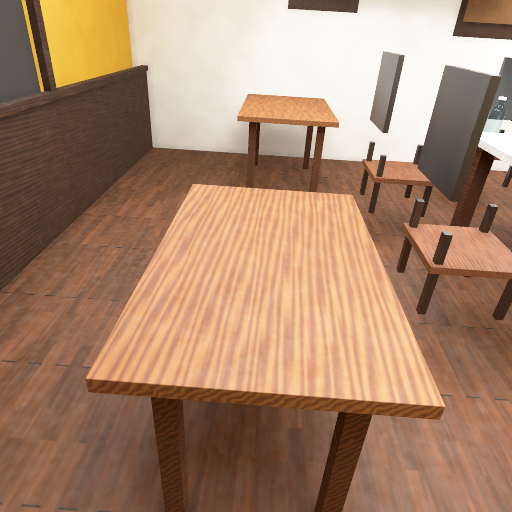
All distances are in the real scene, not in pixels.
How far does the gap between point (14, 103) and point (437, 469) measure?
2632 mm

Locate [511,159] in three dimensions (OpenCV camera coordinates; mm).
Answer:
(1507, -569, 2289)

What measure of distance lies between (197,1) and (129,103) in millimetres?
1259

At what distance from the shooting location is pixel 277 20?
156.81 inches

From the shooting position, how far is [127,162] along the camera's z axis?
3.912m

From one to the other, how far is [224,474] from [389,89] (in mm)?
2298

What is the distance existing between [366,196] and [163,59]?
2643 millimetres

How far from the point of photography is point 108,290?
2.196m

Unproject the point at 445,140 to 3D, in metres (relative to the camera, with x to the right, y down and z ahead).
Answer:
(0.778, -0.474, 1.593)

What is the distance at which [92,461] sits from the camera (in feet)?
4.420

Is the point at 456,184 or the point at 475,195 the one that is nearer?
the point at 456,184

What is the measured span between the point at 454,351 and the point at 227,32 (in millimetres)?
3758

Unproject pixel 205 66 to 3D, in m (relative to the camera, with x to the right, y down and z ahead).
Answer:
(-0.551, -2.067, 4.234)

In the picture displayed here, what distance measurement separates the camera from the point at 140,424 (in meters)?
1.480

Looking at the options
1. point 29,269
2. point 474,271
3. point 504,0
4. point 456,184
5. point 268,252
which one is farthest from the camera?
point 504,0

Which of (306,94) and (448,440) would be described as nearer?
(448,440)

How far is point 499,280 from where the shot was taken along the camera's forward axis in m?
2.509

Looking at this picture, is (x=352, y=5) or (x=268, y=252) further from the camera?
(x=352, y=5)

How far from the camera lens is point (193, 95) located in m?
4.391

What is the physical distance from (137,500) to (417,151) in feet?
9.178

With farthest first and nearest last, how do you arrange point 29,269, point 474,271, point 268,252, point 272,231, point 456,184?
point 29,269 → point 474,271 → point 456,184 → point 272,231 → point 268,252

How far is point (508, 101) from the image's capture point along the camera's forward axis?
3089 millimetres

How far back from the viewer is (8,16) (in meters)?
2.147
